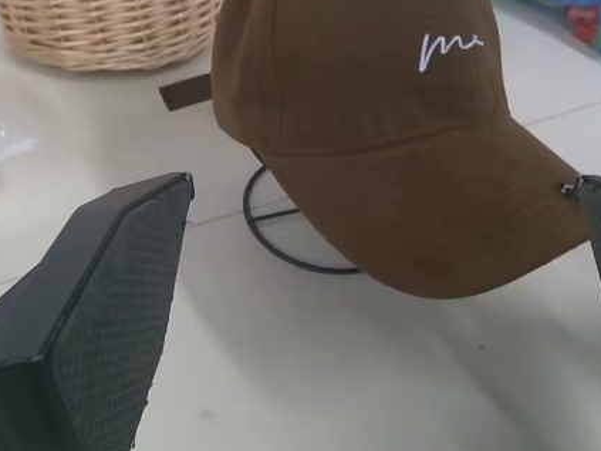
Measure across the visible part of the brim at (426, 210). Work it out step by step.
True size: about 7.1 cm
Endpoints: (416, 140), (439, 298)
Size in the image = sqrt((439 - 416)^2 + (298 - 140)^2) = 160 px
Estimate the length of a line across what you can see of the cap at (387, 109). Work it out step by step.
True size: about 12.6 cm
Endpoints: (268, 167), (499, 56)
Size in the image = sqrt((499 - 268)^2 + (167 - 56)^2) = 256 px
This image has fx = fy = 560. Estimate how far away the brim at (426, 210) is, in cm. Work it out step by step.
Distance from the camera = focal length * true size / size in the image = 560 * 7.1 / 160 = 24.9 cm
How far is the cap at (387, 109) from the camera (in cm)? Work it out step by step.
Distance from the camera = focal length * true size / size in the image = 560 * 12.6 / 256 = 27.6 cm
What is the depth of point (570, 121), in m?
0.522
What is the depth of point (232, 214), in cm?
36.7
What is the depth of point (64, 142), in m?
0.406
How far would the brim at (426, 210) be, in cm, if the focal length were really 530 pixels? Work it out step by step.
Distance from the camera = focal length * true size / size in the image = 530 * 7.1 / 160 = 23.5 cm
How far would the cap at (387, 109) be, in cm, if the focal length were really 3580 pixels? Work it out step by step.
Distance from the camera = focal length * true size / size in the image = 3580 * 12.6 / 256 = 176.2 cm
